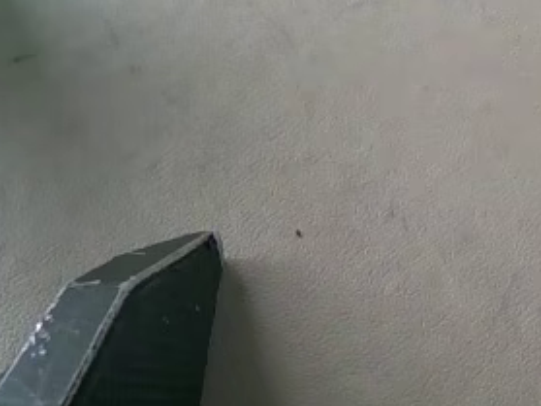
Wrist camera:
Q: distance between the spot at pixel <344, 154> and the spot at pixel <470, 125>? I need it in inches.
0.8 inches.
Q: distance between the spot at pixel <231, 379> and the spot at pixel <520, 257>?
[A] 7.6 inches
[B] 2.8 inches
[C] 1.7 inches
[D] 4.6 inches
C
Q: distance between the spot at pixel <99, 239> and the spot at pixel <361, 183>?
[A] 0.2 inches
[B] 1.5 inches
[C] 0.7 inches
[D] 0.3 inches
B
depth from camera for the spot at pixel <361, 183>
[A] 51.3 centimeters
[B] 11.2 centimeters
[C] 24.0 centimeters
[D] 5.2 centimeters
B
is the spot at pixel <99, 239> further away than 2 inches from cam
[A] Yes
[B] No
A
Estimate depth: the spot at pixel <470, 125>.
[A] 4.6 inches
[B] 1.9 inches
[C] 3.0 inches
A
